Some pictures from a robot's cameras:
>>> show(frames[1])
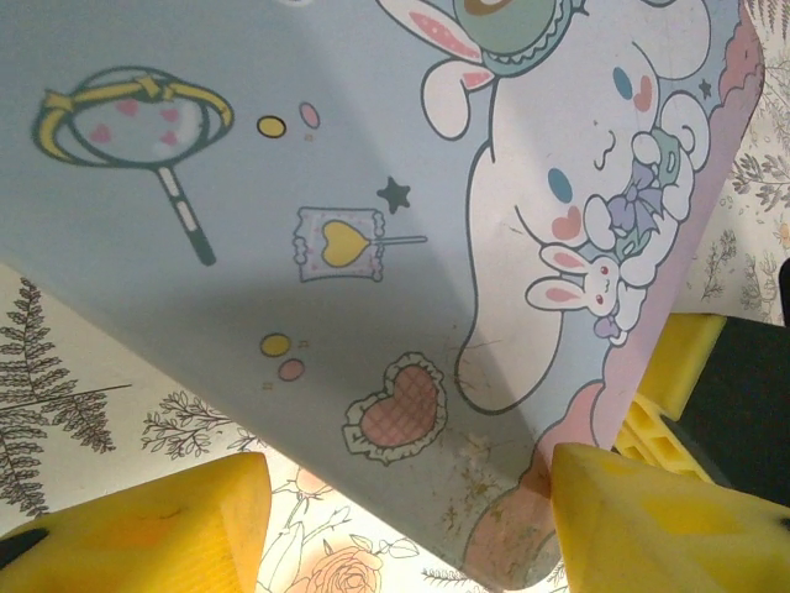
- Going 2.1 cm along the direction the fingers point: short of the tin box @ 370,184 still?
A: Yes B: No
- B
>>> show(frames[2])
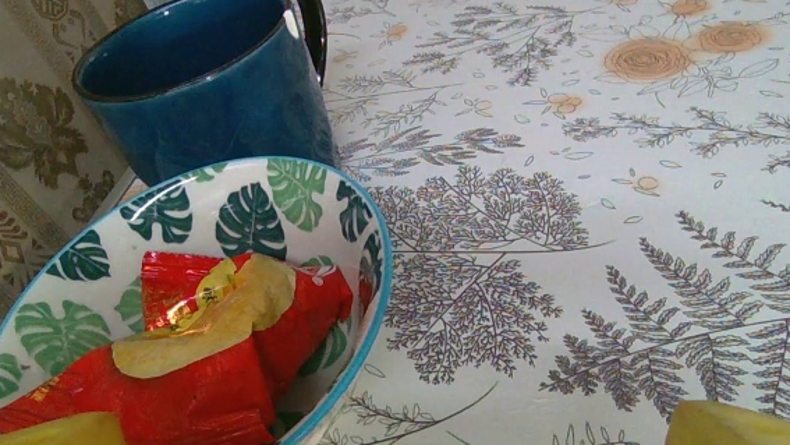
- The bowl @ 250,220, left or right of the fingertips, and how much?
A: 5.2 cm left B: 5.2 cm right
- A
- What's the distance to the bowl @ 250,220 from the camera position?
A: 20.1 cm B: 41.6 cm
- A
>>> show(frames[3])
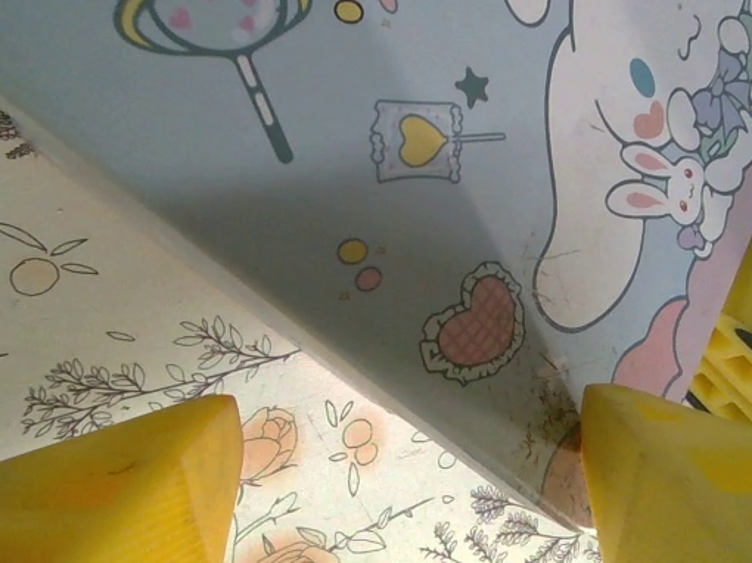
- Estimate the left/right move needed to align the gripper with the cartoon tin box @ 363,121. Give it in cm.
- 0.6 cm left
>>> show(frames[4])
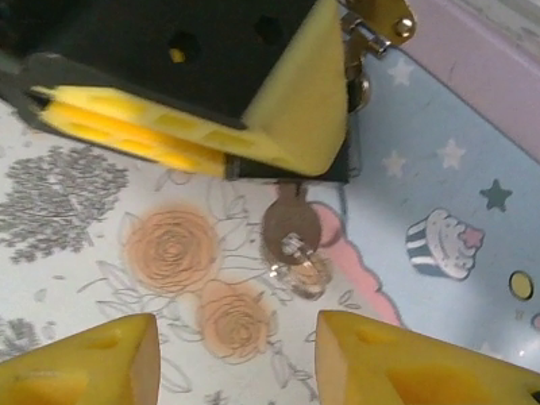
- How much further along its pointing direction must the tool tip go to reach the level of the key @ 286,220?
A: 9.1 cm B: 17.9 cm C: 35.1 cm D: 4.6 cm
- D
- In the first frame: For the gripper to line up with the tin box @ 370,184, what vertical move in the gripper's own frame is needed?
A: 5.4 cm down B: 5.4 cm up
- B
